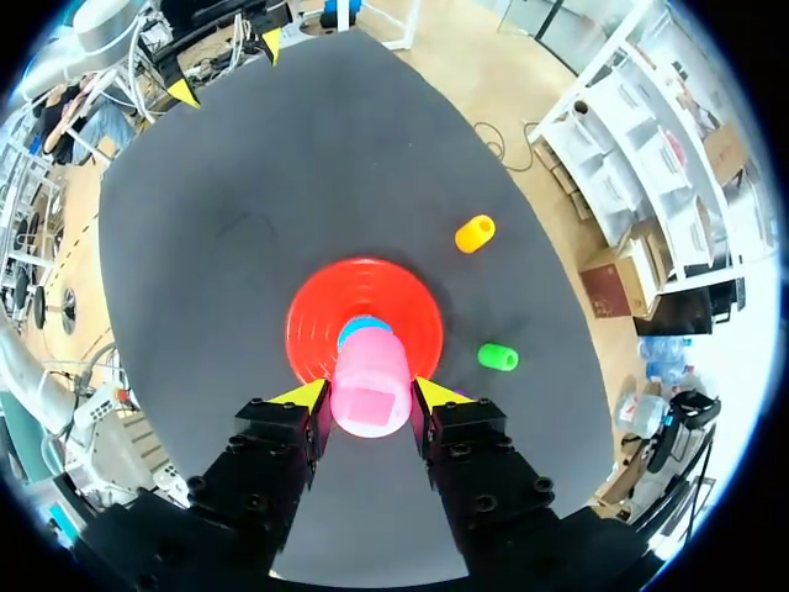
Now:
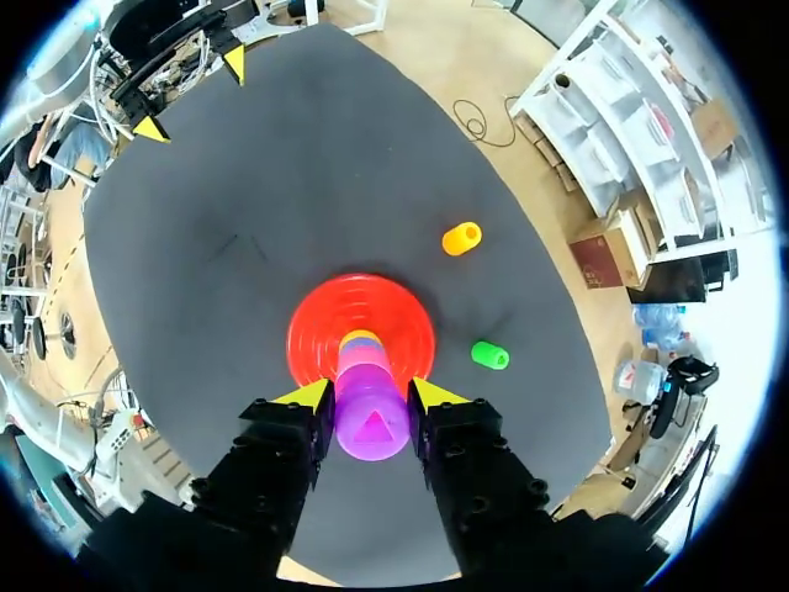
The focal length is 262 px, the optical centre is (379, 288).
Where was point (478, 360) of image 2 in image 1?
[486, 362]
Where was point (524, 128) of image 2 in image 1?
[542, 155]
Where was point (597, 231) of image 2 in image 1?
[608, 259]
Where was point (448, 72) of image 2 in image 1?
[470, 94]
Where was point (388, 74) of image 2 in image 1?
[413, 80]
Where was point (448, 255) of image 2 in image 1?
[460, 253]
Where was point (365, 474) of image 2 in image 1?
[353, 478]
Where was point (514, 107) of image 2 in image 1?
[533, 133]
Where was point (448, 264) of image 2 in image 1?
[460, 262]
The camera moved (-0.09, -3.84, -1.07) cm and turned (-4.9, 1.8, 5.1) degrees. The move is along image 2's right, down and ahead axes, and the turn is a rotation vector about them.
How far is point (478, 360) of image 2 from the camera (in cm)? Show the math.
Match in image 1: (486, 362)
Lens distortion: too large to triangulate
Depth by eye ≈ 29.9 cm
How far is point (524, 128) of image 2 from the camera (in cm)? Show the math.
Match in image 1: (542, 155)
Lens distortion: too large to triangulate
Depth by eye ≈ 115.2 cm
